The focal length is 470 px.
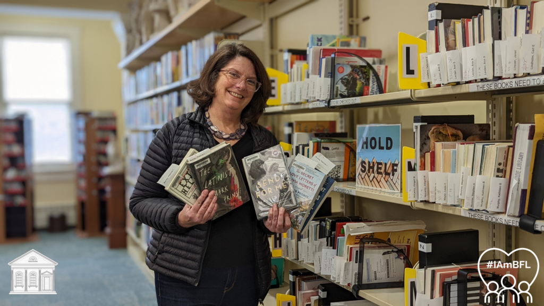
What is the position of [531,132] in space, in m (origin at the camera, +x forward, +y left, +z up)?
(1.28, -0.71, 0.06)

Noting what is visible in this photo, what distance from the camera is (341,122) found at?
8.93 feet

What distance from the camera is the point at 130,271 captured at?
513 centimetres

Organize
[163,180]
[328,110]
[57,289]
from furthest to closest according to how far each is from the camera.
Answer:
1. [57,289]
2. [328,110]
3. [163,180]

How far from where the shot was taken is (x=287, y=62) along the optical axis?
2732 millimetres

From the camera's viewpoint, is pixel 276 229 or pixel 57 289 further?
pixel 57 289

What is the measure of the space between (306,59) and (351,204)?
0.89 metres

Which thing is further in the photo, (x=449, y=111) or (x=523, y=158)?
(x=449, y=111)

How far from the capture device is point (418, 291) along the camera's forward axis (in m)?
1.61

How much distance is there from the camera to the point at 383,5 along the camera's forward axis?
2.43 metres

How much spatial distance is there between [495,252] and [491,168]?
526mm

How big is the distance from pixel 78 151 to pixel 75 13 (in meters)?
2.17

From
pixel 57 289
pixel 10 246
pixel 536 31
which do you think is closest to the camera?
pixel 536 31

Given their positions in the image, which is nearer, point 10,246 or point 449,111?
point 449,111

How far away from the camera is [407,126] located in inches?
91.3

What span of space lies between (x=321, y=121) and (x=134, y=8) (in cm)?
384

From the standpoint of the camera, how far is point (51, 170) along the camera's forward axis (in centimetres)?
797

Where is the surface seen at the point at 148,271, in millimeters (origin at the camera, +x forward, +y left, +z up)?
(4766, 1261, -1207)

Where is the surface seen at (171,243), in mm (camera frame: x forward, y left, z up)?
(1689, 363, -328)

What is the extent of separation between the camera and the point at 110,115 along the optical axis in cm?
737

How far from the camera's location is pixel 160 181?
162 cm

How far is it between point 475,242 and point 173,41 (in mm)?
3524

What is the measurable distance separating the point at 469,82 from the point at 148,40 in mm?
4247
